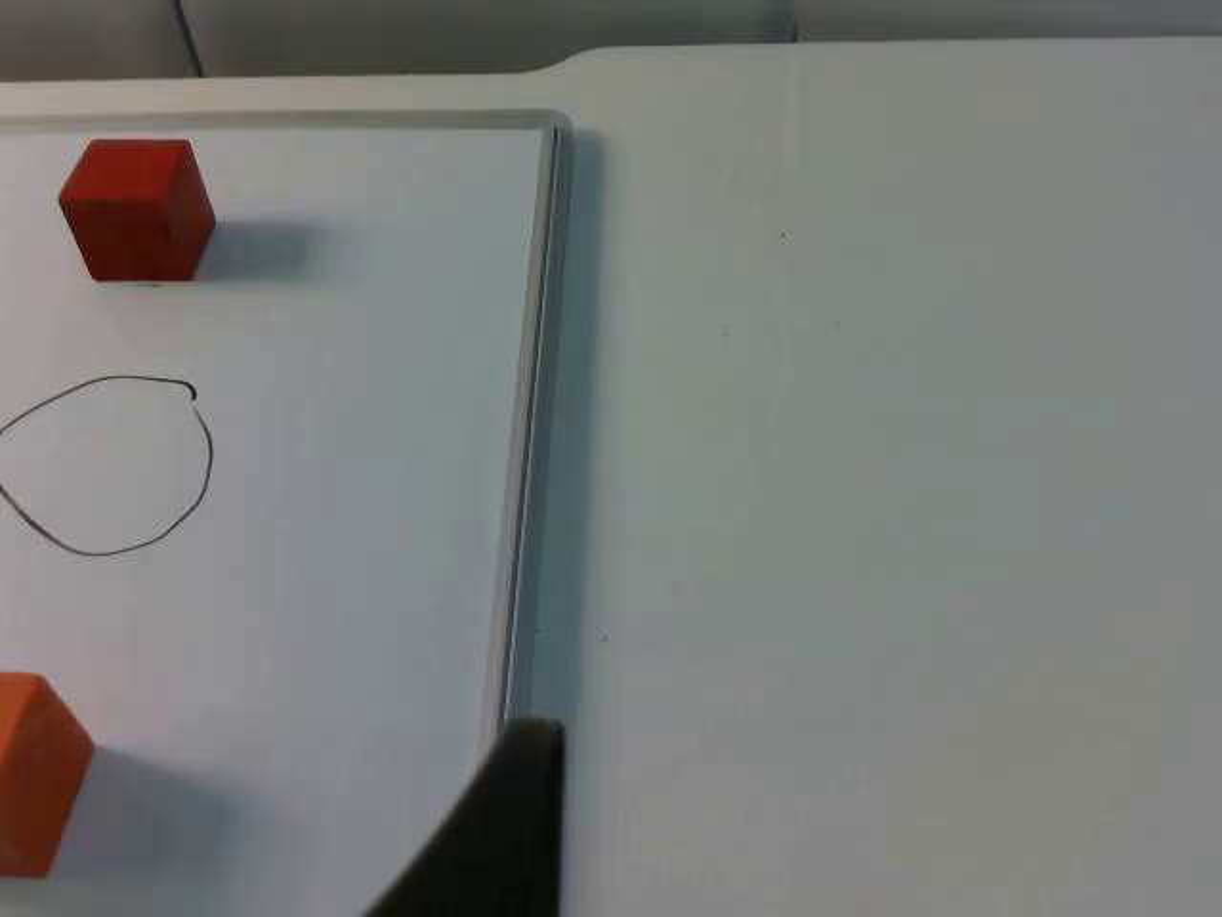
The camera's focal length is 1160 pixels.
**Based on the image, is the red cube at pixel (134, 199) more than 20 cm across? Return JSON.**
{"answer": false}

**If the robot picked up the board at pixel (294, 673) and carried it over to the red cube at pixel (134, 199), would it move up or down in the image? Return JSON.**
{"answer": "up"}

**Which side of the image should the board at pixel (294, 673) move toward to become horizontally centred? Return JSON.**
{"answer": "right"}

